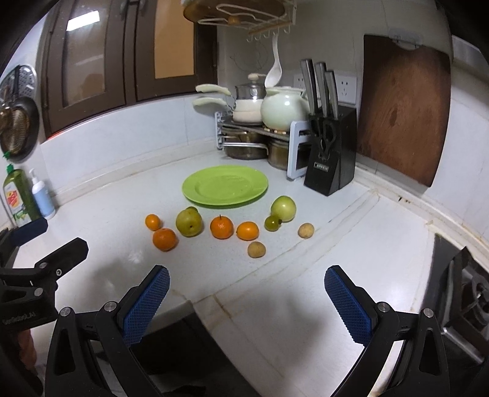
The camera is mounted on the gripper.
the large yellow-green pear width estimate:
0.049 metres
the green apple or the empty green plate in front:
the green apple
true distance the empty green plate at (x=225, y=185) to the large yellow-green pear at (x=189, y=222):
0.201 metres
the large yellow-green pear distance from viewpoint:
0.314 metres
